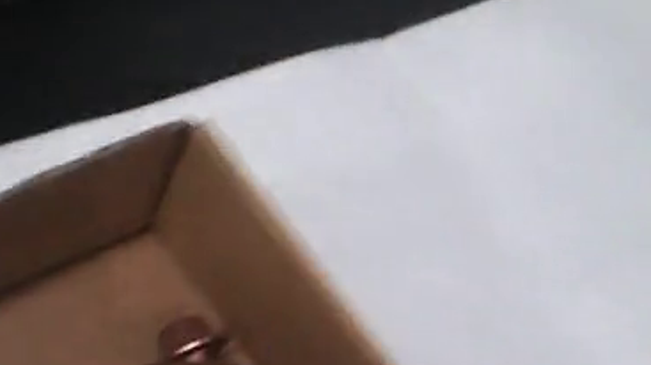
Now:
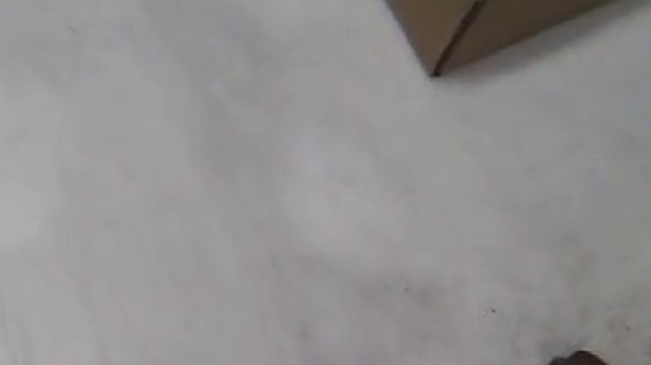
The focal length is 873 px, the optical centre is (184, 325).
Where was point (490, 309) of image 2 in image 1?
out of view
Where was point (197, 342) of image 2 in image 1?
out of view
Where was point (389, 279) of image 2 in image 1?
out of view
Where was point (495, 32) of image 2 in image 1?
out of view
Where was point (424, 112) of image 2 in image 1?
out of view
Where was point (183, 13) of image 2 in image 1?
out of view
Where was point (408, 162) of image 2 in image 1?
out of view
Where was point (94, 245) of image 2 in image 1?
out of view
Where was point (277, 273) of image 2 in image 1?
out of view
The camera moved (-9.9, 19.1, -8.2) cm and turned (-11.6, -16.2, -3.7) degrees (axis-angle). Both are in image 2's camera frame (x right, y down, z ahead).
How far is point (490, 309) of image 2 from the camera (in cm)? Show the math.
Same point in image 1: out of view, so can't triangulate
Depth by eye ~ 27.4 cm
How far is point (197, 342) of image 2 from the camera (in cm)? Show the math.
Same point in image 1: out of view, so can't triangulate
Depth by eye ~ 26.9 cm
